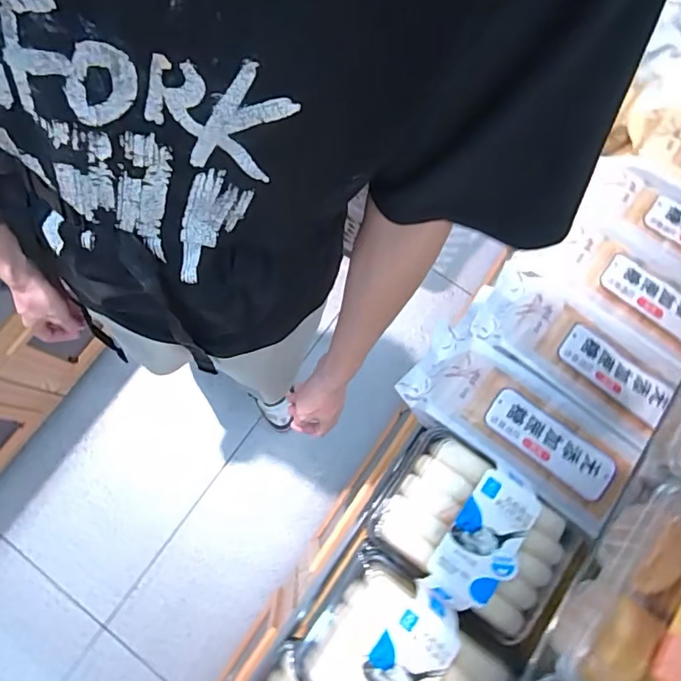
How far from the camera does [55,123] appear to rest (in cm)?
24.5

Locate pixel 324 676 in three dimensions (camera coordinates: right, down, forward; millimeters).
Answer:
(-18, 343, 525)

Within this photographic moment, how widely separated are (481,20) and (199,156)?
0.155 meters

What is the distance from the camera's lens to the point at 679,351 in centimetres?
64.7

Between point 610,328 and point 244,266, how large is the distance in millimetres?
486

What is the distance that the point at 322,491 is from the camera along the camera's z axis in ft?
3.979

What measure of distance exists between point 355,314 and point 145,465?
0.966 metres

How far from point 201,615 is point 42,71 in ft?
3.877

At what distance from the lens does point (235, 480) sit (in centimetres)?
121.7

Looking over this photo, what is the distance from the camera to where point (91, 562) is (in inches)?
45.09

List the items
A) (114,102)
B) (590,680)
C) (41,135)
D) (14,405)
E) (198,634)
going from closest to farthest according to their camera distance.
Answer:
(114,102) → (41,135) → (590,680) → (14,405) → (198,634)

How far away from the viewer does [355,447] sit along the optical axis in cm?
124.0

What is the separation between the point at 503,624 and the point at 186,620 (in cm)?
83.3

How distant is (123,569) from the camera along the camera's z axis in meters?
1.144

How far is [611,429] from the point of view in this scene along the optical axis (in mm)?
614

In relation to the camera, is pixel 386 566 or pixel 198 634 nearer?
pixel 386 566

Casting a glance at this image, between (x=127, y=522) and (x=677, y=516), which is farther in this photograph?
(x=127, y=522)

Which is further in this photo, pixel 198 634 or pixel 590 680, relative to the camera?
pixel 198 634

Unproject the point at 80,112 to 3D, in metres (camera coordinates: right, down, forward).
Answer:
(-0.128, -0.112, 0.236)

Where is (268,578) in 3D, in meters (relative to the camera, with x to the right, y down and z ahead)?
(-0.168, 0.541, 1.153)

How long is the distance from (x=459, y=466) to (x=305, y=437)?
719 millimetres

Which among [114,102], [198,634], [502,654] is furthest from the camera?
[198,634]

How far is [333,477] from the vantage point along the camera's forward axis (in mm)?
1223
